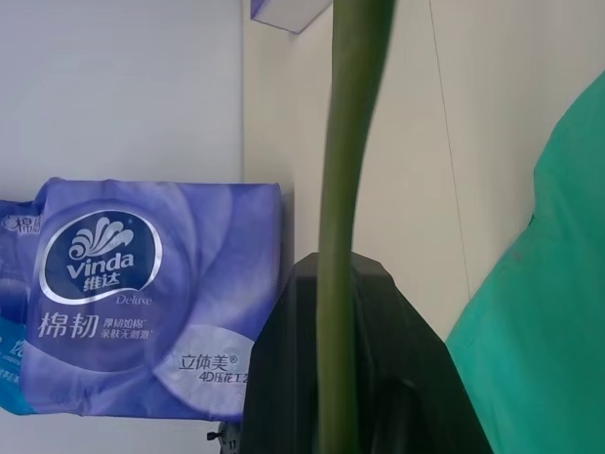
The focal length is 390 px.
1. Next, the distance between pixel column 153, row 237 and pixel column 601, row 77. (in inches) Digits only.
14.7
2. How big is the depth gap between pixel column 104, row 232 and pixel column 557, row 231, in inches? Digits only.
9.8
3. camera to pixel column 27, row 382 distance pls
(in inches) Digits only.
14.7
4. For this image, determine the depth of pixel column 302, row 236. (in inches) Digits only.
15.8
5. what depth is pixel column 559, row 433 at
(in inches) Digits only.
5.5
